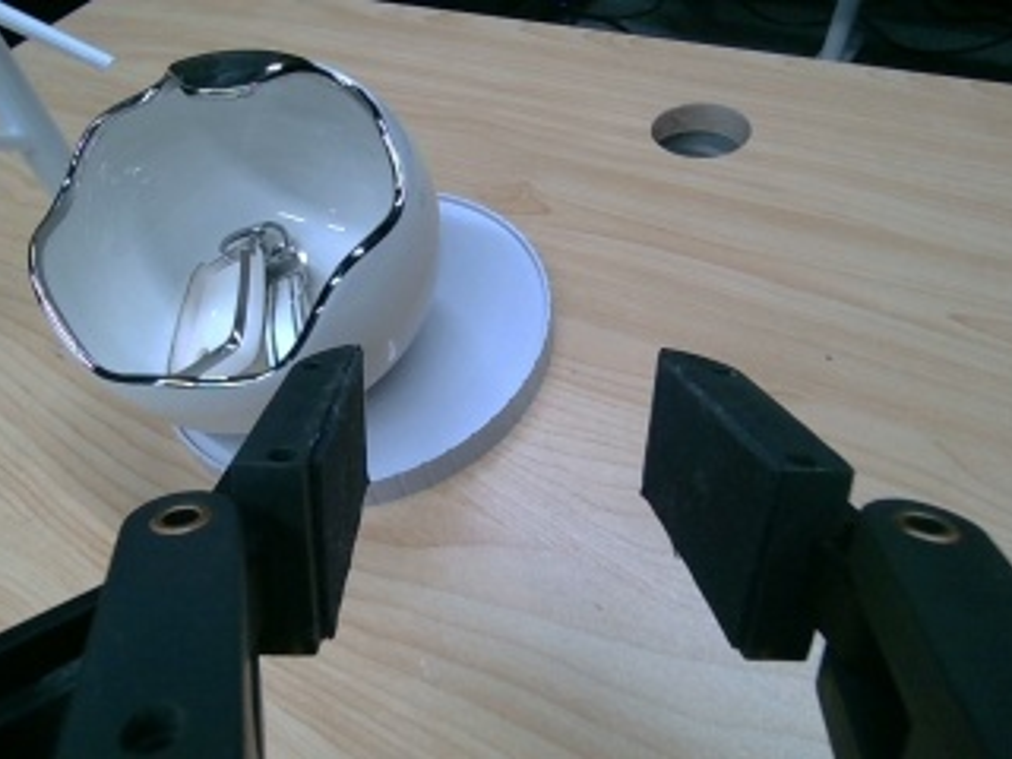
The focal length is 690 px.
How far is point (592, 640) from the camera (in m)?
0.210
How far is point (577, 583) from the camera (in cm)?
22.1
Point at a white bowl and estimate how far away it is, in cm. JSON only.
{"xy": [235, 245], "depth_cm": 28.7}
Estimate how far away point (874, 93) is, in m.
0.359
